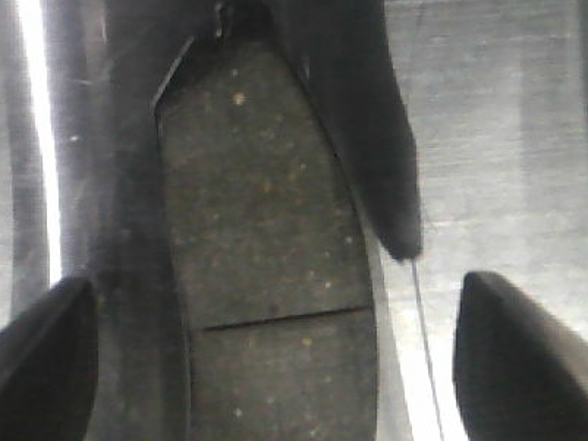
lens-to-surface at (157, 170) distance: 140 mm
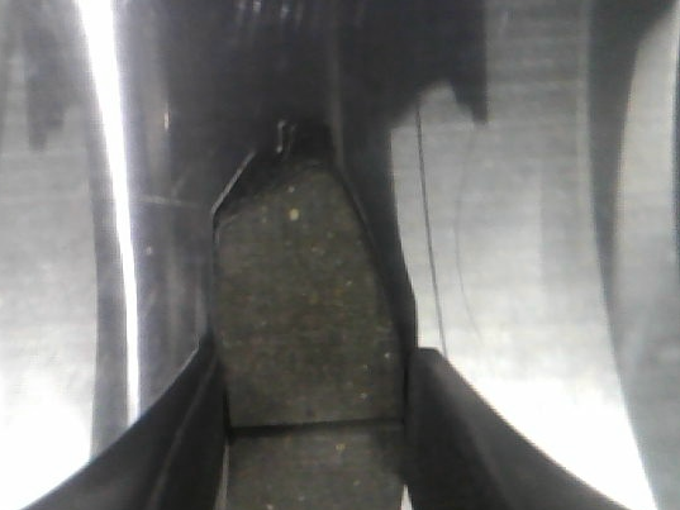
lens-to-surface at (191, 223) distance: 130 mm
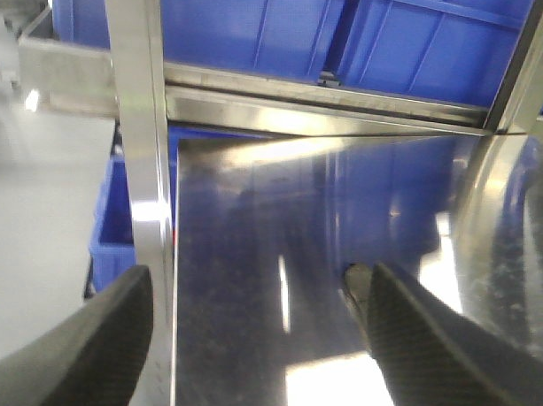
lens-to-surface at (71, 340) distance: 79 mm
